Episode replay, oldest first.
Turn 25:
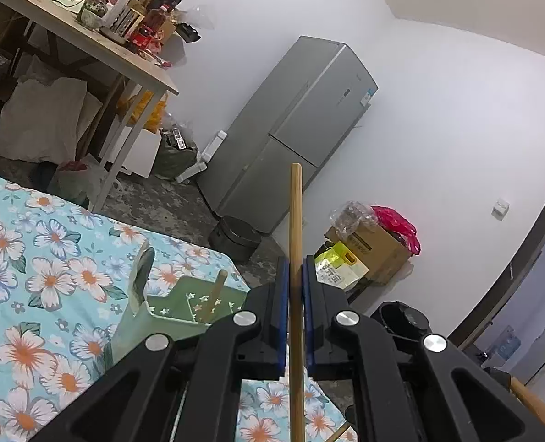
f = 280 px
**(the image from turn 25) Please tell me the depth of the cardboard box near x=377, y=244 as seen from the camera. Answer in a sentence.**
It's 1.58 m away.

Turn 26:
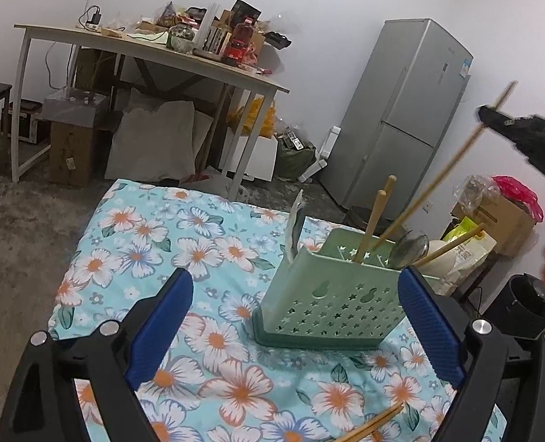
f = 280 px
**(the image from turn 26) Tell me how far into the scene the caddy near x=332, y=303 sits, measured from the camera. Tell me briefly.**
Depth: 0.29 m.

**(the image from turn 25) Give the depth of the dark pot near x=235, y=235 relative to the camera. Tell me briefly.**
Depth: 1.67 m.

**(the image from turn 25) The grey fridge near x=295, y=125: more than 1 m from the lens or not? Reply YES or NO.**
YES

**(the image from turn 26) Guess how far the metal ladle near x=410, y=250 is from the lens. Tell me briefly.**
Somewhere near 0.28 m.

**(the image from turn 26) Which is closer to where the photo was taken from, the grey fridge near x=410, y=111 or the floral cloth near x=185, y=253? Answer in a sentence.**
The floral cloth sits closer.

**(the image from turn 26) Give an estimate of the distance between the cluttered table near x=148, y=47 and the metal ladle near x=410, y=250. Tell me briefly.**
Somewhere around 0.97 m.

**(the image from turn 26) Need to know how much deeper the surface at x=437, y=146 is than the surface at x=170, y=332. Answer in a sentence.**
I'd say 1.92 m.

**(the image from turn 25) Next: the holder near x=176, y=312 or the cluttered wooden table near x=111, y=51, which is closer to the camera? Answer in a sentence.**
The holder is nearer the lens.

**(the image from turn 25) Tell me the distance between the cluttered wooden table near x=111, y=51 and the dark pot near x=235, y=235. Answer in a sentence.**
They're about 1.21 m apart.

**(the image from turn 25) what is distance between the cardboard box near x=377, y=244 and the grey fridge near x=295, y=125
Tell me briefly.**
Around 1.03 m, point to point.

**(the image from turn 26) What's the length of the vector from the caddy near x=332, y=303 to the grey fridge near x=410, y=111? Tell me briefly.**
1.96 m

